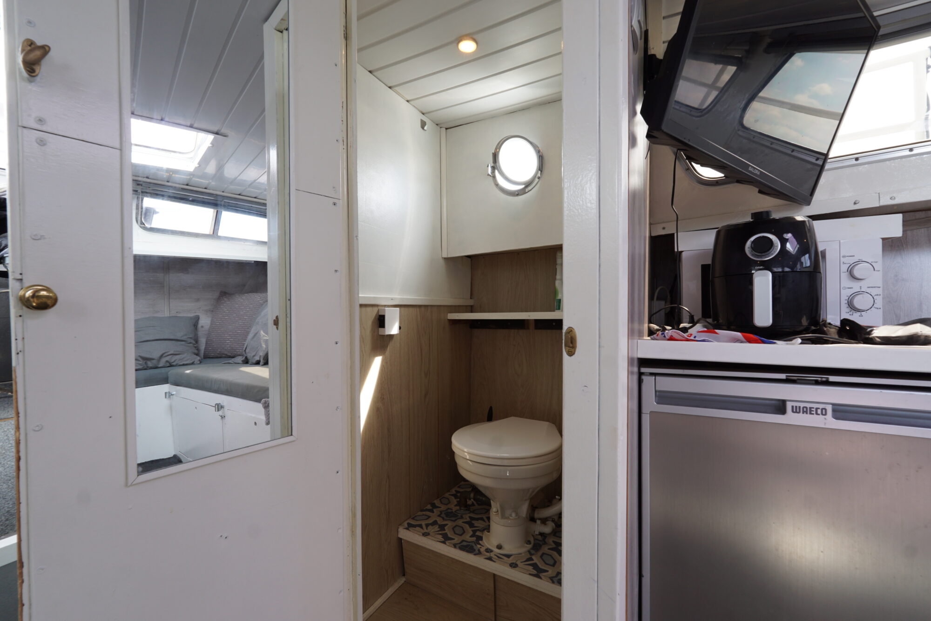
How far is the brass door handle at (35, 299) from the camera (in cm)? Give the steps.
Edges: (18, 297), (57, 297)
Physical size ≈ 5.2 cm
Apparent size = 57 − 18 = 39 px
Focal length ≈ 390 px
Depth = focal length × physical size ÷ apparent size = 390 × 5.2 ÷ 39 = 52.0 cm
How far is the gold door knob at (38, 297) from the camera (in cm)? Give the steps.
Edges: (18, 297), (57, 297)
Physical size ≈ 5.2 cm
Apparent size = 57 − 18 = 39 px
Depth = focal length × physical size ÷ apparent size = 390 × 5.2 ÷ 39 = 52.0 cm
